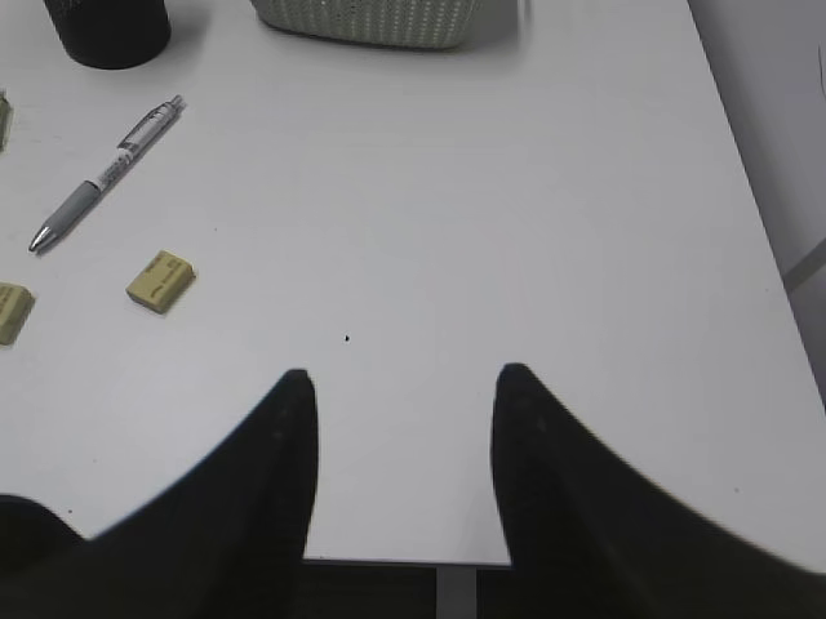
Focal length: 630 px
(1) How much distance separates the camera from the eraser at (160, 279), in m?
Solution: roughly 0.353 meters
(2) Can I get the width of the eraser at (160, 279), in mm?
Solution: roughly 23 millimeters
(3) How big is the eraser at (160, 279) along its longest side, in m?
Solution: roughly 0.033 meters
